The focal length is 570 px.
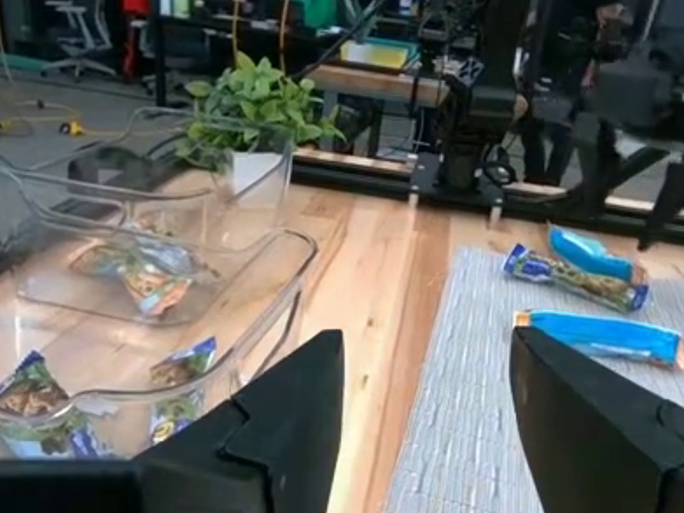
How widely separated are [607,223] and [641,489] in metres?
0.73

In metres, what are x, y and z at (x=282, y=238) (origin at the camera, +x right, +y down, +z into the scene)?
(-0.061, -0.018, 0.603)

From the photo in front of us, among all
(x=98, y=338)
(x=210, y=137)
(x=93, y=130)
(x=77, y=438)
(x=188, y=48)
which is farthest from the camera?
(x=188, y=48)

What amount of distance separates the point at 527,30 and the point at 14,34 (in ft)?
19.37

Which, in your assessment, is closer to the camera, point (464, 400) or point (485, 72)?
point (464, 400)

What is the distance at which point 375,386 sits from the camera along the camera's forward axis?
0.39 m

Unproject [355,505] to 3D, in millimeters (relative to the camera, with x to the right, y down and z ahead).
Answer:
(8, 129, 293)

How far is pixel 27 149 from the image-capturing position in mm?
3719

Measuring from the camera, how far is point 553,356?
88 millimetres

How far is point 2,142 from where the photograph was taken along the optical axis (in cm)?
381.8

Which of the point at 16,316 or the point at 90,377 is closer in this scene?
the point at 90,377

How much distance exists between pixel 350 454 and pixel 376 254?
0.29 meters

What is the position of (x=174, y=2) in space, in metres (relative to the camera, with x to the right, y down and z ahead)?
(-1.370, -2.082, 4.735)

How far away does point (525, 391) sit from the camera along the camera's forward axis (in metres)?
0.09

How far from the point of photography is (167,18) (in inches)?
186.57

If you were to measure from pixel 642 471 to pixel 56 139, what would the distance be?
14.560 feet

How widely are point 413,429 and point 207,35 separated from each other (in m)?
5.04

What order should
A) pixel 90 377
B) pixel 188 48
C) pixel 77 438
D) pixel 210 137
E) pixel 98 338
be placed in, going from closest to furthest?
pixel 77 438
pixel 90 377
pixel 98 338
pixel 210 137
pixel 188 48

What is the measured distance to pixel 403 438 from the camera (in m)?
0.34

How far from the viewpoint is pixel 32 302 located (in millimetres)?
446

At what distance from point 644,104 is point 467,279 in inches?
9.03

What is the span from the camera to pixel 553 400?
82mm

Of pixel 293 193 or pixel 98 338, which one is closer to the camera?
pixel 98 338
